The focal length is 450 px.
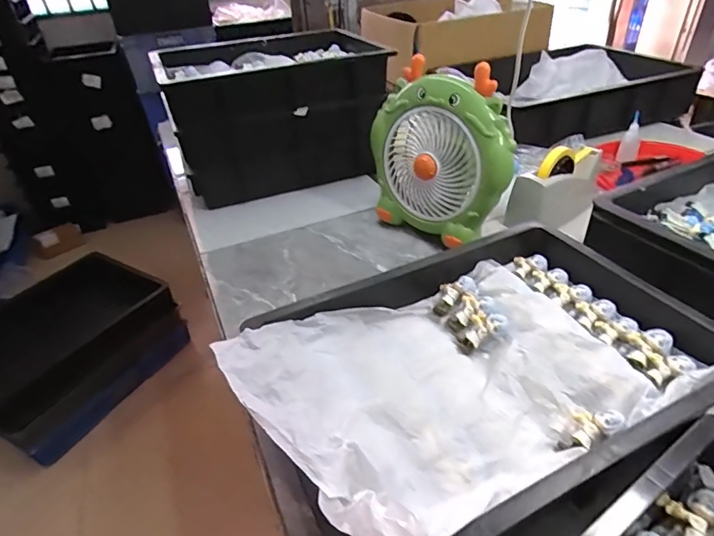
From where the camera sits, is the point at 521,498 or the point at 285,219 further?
the point at 285,219

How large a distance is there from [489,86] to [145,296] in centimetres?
166.5

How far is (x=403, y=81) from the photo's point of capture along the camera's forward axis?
0.71m

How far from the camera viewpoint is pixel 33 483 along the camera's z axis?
1628mm

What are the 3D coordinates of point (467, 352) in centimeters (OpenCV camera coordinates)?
(13.0, 10.0, 52.8)

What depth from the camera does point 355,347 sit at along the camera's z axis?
52.0cm

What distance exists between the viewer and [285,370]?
0.44m

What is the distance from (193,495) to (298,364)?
1.84m

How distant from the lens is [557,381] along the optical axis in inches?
18.61

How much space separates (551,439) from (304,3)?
224.5cm

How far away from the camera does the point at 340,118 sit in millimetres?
923

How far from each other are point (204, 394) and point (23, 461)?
2.153 feet

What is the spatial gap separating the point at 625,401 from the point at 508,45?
1243 millimetres

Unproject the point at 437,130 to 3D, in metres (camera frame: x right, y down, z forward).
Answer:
(0.131, -0.225, 0.730)

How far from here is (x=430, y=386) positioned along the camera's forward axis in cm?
48.0

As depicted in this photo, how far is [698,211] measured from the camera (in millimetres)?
658

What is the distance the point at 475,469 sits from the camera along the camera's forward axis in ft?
1.34

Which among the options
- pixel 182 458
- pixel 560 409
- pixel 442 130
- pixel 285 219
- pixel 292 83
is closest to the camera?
pixel 560 409

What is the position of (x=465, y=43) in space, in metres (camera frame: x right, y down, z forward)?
(0.316, -0.653, 1.304)

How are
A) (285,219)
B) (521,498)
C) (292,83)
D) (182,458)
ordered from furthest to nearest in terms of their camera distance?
(182,458) > (285,219) > (292,83) > (521,498)

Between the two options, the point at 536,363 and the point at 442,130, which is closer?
the point at 536,363

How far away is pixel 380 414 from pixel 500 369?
0.15 m

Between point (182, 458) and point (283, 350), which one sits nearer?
point (283, 350)
